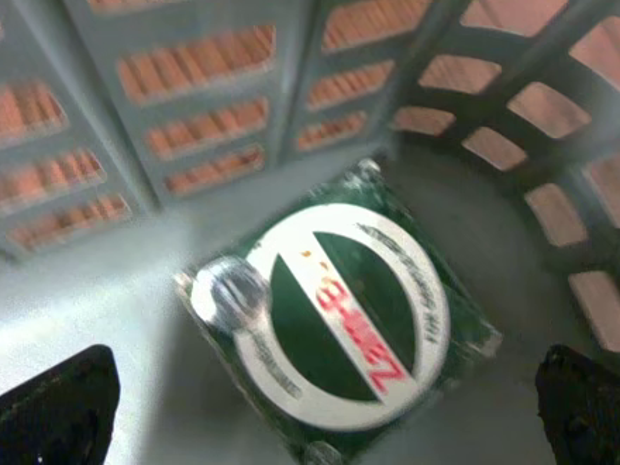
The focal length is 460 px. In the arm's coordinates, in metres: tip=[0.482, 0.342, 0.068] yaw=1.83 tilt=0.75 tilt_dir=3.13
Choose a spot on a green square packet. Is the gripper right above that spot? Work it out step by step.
Green square packet: at (343, 303)
Spot straight below the gripper: (299, 366)
Gap right in the picture ≈ 0.012 m
Gap up in the picture ≈ 0.017 m
Picture right, in the arm's axes = (cos(yaw), sin(yaw)) = (cos(1.83), sin(1.83)) = (-0.256, 0.967)
Picture up, in the arm's axes = (-sin(yaw), cos(yaw)) = (-0.967, -0.256)
Move = gap right × picture right + gap up × picture up = 0.012 × (-0.256, 0.967) + 0.017 × (-0.967, -0.256) = (-0.020, 0.007) m
New position = tip + move = (0.482, 0.342) + (-0.020, 0.007) = (0.462, 0.349) m
Distance to move = √((-0.020)² + 0.007²) = 0.021 m
Lined up (within 0.02 m)? 0.021 ≥ 0.02, so no
